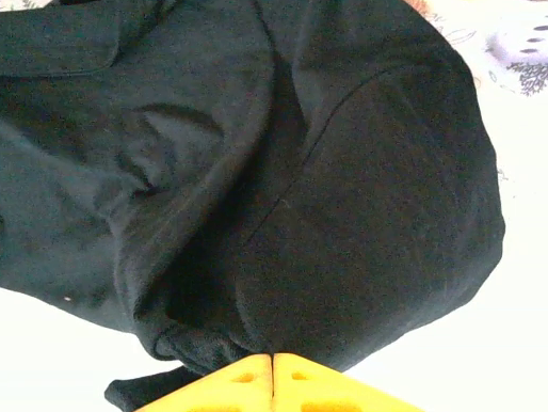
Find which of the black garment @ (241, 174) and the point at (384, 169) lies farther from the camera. The black garment @ (241, 174).
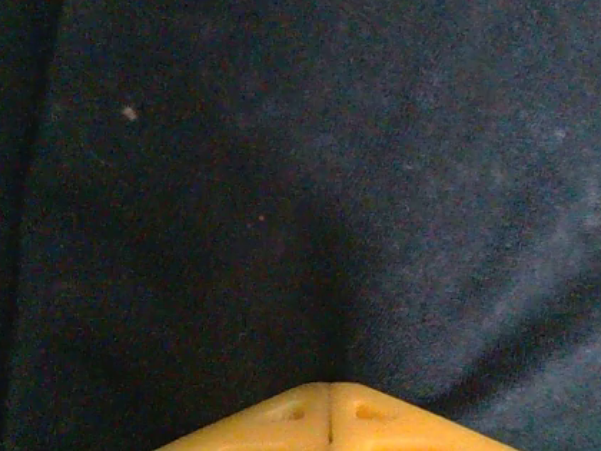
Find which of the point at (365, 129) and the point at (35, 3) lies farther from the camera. The point at (365, 129).
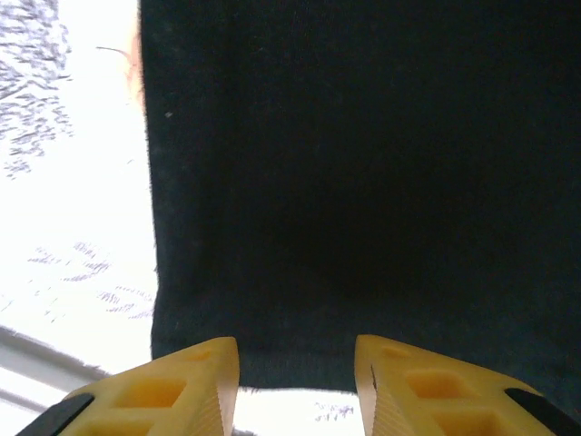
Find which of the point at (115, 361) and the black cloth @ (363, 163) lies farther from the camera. The point at (115, 361).
